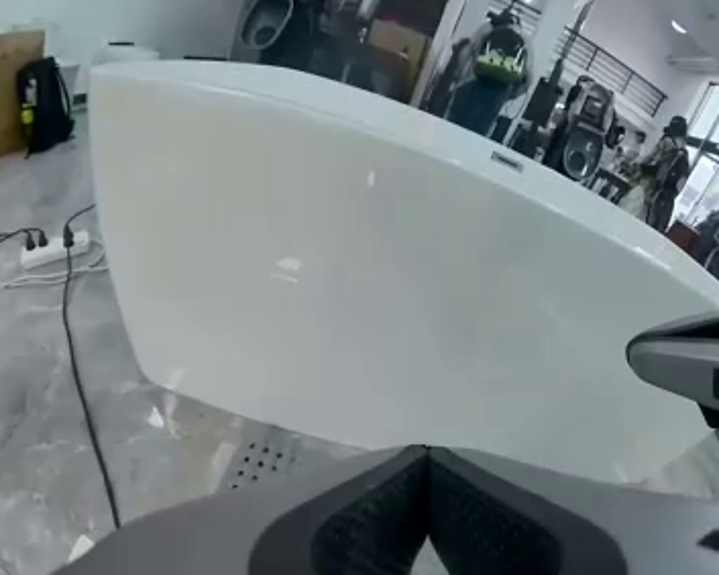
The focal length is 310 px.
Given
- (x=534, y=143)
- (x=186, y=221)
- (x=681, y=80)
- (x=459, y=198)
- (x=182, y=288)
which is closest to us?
(x=459, y=198)

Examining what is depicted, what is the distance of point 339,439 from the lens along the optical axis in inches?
23.15

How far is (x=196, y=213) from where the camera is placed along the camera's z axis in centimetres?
35.7

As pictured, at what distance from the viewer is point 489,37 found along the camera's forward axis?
1.662 meters

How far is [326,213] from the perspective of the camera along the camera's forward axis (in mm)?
323

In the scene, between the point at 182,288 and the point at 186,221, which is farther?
the point at 182,288

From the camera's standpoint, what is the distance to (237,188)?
1.075 feet

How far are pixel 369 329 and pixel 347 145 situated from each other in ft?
0.744

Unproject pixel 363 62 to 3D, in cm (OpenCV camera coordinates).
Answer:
(-3.7, -202.5, 246.5)

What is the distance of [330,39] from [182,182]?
274.5 cm

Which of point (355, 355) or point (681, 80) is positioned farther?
point (681, 80)

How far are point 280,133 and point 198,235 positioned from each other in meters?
0.172

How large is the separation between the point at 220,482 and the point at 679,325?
65.9 cm

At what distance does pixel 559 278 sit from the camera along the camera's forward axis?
0.998 ft

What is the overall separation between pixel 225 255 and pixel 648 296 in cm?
54.2

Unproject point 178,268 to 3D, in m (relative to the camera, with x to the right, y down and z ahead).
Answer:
(-0.253, -0.027, 0.415)

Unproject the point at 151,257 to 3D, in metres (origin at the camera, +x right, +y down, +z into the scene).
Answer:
(-0.298, -0.042, 0.416)

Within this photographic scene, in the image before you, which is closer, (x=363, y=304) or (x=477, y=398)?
(x=363, y=304)

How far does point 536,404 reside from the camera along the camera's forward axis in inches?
17.01

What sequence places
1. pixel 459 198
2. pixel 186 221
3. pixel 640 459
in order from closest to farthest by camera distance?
pixel 459 198 → pixel 186 221 → pixel 640 459

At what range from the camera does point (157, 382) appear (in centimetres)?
60.3

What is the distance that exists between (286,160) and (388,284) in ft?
0.566

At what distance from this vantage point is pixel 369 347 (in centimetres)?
42.3
